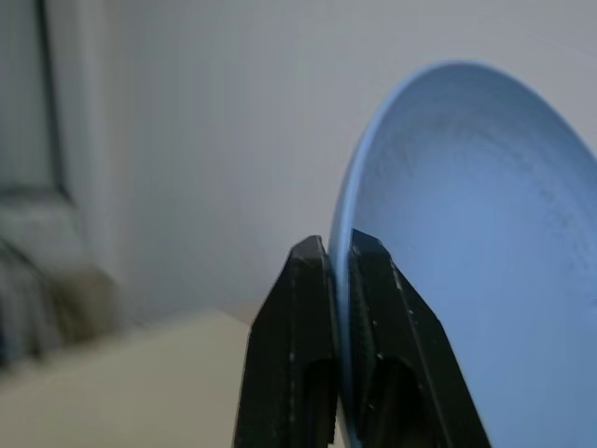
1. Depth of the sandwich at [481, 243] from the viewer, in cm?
This image doesn't seem to have a sandwich in it.
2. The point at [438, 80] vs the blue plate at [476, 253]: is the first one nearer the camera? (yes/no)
yes
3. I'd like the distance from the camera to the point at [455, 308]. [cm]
The point at [455, 308] appears at a camera distance of 13.4cm.
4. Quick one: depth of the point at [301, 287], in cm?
The camera sees the point at [301, 287] at a depth of 6.8cm.
